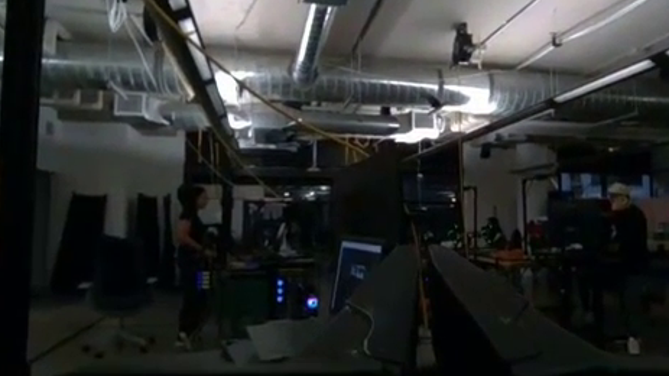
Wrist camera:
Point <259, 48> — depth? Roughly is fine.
4.6 m
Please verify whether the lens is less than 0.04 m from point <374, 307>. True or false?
False
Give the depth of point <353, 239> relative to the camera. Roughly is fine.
1.4 m
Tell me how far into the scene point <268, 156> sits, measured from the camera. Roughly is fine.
5.6 m
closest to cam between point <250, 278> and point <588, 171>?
Point <250, 278>
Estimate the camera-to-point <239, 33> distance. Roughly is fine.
4.3 m
